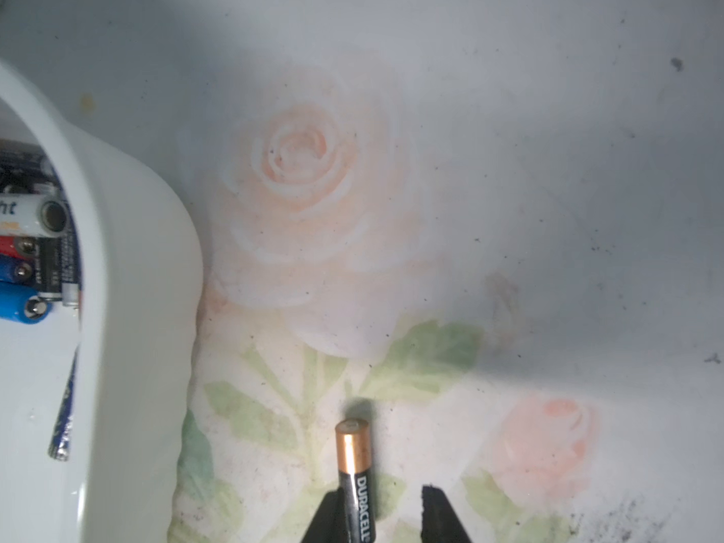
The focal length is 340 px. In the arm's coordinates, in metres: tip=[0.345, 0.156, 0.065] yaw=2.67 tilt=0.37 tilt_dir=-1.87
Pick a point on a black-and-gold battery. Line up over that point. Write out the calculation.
Black-and-gold battery: at (355, 461)
Going straight down, the gripper lands at: (382, 419)
Offset right in the image: about -0.010 m
Offset up in the image: about -0.011 m
Image right, in the arm's axes = (cos(yaw), sin(yaw)) = (cos(2.67), sin(2.67)) = (-0.891, 0.454)
Image up, in the arm's axes = (-sin(yaw), cos(yaw)) = (-0.454, -0.891)
Move = offset right * image right + offset up * image up = -0.010 * (-0.891, 0.454) + (-0.011) * (-0.454, -0.891) = (0.014, 0.005) m
Target = tip + move = (0.345, 0.156) + (0.014, 0.005) = (0.359, 0.161) m
Length of the move = sqrt(0.014^2 + 0.005^2) = 0.015 m
Lined up to begin with (within 0.02 m)? 0.015 < 0.02, so yes
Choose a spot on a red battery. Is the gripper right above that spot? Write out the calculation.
Red battery: at (15, 246)
Going straight down, the gripper lands at: (382, 419)
Offset right in the image: about -0.144 m
Offset up in the image: about 0.067 m
Image right, in the arm's axes = (cos(yaw), sin(yaw)) = (cos(2.67), sin(2.67)) = (-0.891, 0.454)
Image up, in the arm's axes = (-sin(yaw), cos(yaw)) = (-0.454, -0.891)
Move = offset right * image right + offset up * image up = -0.144 * (-0.891, 0.454) + 0.067 * (-0.454, -0.891) = (0.098, -0.125) m
Target = tip + move = (0.345, 0.156) + (0.098, -0.125) = (0.443, 0.031) m
Length of the move = sqrt(0.098^2 + (-0.125)^2) = 0.159 m
Lined up (within 0.02 m)? 0.159 >= 0.02, so no
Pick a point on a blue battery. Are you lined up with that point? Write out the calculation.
Blue battery: at (8, 295)
Going straight down, the gripper lands at: (382, 419)
Offset right in the image: about -0.148 m
Offset up in the image: about 0.049 m
Image right, in the arm's axes = (cos(yaw), sin(yaw)) = (cos(2.67), sin(2.67)) = (-0.891, 0.454)
Image up, in the arm's axes = (-sin(yaw), cos(yaw)) = (-0.454, -0.891)
Move = offset right * image right + offset up * image up = -0.148 * (-0.891, 0.454) + 0.049 * (-0.454, -0.891) = (0.110, -0.111) m
Target = tip + move = (0.345, 0.156) + (0.110, -0.111) = (0.455, 0.045) m
Length of the move = sqrt(0.110^2 + (-0.111)^2) = 0.156 m
Lined up (within 0.02 m)? 0.156 >= 0.02, so no
